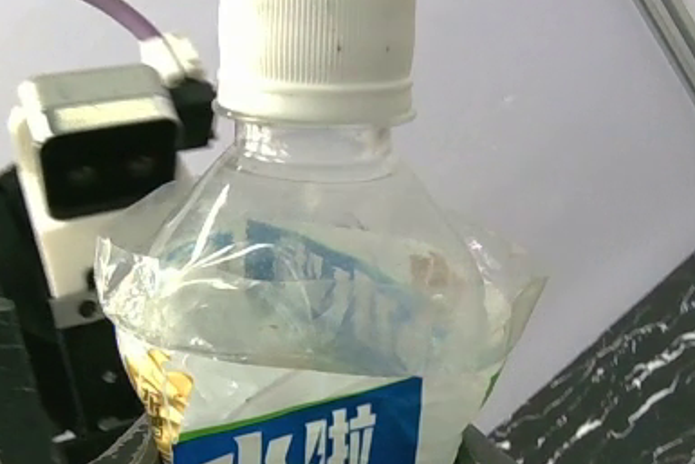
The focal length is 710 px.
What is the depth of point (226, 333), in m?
0.099
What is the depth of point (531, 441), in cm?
76.9
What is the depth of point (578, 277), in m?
0.850
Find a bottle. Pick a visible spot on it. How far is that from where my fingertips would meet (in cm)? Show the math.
Where the fingertips would meet: pixel (312, 424), depth ≈ 14.9 cm
Bottle: pixel (300, 316), depth ≈ 9.8 cm
Forward = object depth - fingertip depth = 9.8 - 14.9 = -5.1 cm
Right of the fingertips ≈ -0.1 cm
Down from the fingertips ≈ -2.2 cm
Distance = sqrt(forward^2 + right^2 + down^2) = sqrt((-5.1)^2 + (-0.1)^2 + (-2.2)^2) = 5.6 cm
